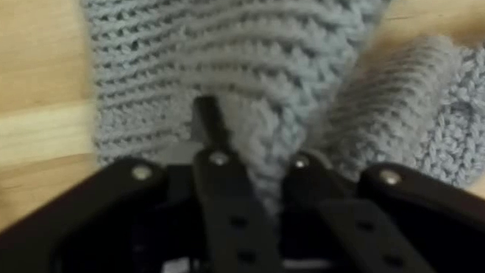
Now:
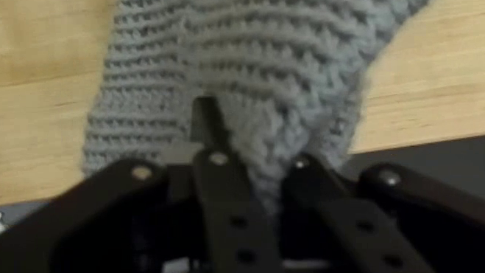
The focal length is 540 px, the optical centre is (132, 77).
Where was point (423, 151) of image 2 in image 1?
out of view
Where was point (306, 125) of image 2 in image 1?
moved
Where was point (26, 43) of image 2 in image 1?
hidden
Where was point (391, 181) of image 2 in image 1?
on the gripper
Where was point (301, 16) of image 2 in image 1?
moved
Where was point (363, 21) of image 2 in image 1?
moved
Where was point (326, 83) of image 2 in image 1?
moved
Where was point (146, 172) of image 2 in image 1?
on the gripper
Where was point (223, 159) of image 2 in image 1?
on the gripper
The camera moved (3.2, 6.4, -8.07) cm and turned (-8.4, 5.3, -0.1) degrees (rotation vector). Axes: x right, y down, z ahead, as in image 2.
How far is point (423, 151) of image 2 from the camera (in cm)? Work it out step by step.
Same point in image 1: out of view, so can't triangulate
Estimated depth ≈ 42.1 cm
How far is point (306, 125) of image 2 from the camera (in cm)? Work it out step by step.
Same point in image 1: it moved, so can't triangulate
Estimated depth ≈ 13.3 cm
